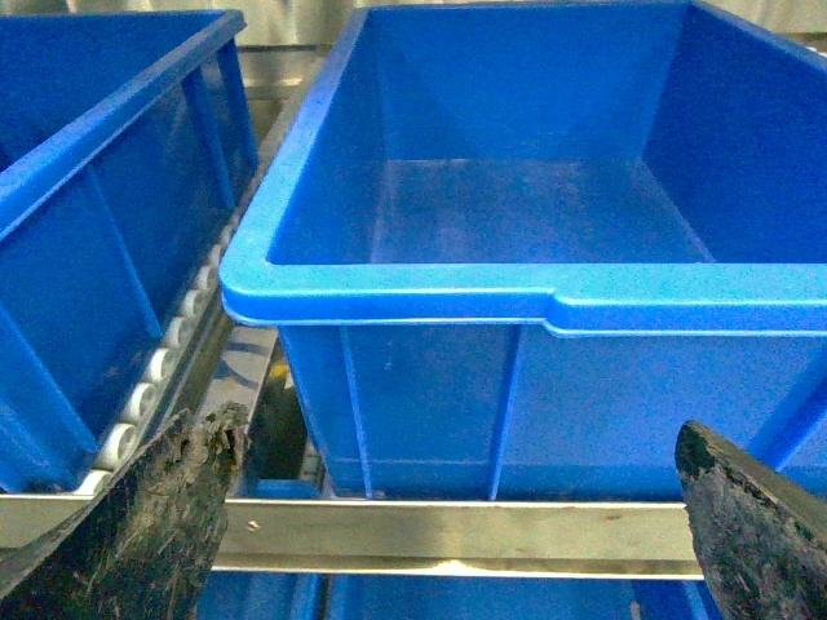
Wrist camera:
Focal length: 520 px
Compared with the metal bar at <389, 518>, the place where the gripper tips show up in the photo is higher.
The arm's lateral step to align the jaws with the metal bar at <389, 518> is 21mm to the left.
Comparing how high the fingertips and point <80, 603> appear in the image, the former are higher.
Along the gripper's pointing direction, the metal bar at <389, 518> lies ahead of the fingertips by 107mm.
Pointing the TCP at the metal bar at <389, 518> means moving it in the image down.
